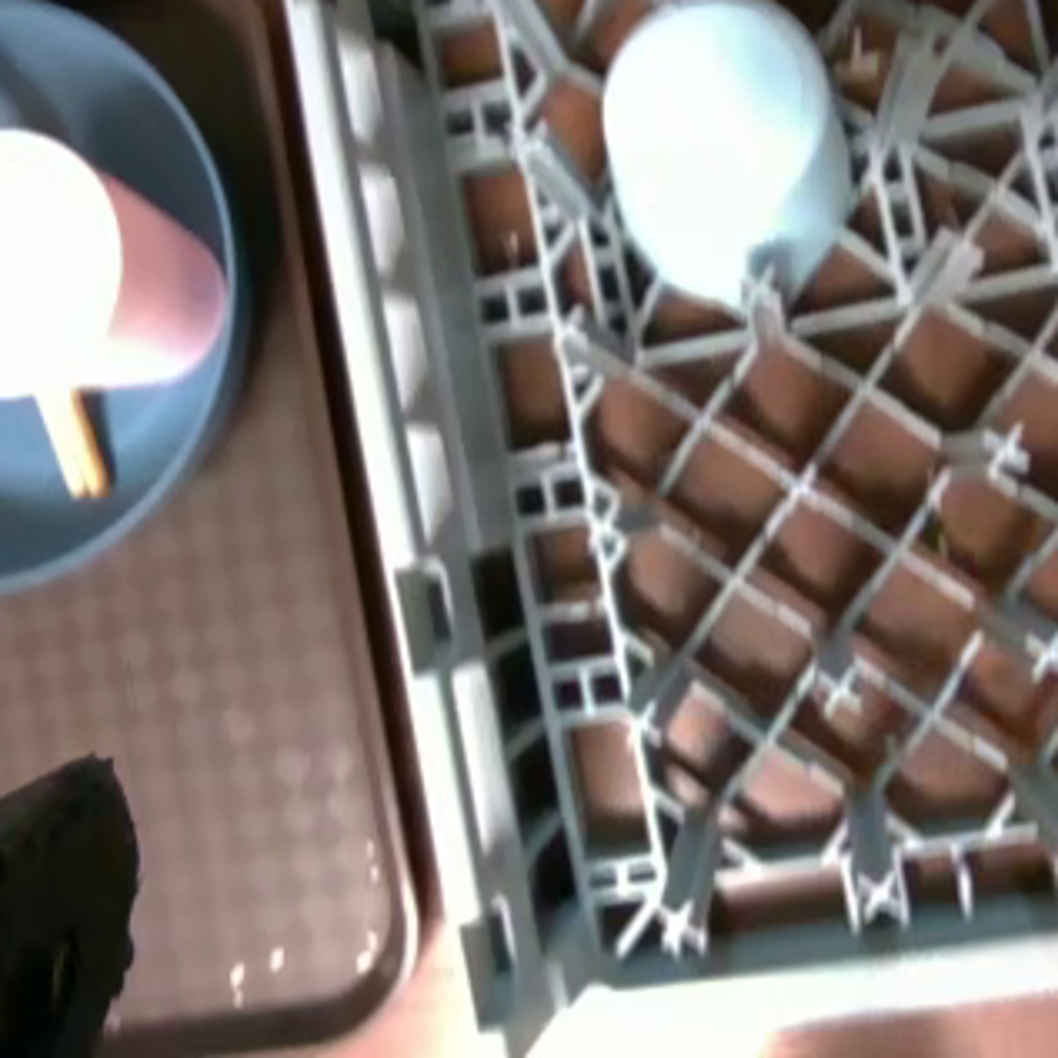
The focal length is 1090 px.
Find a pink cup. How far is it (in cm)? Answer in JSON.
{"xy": [51, 288], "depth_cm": 31.1}
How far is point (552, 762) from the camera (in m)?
0.369
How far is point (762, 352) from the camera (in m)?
0.366
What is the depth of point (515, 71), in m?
0.373
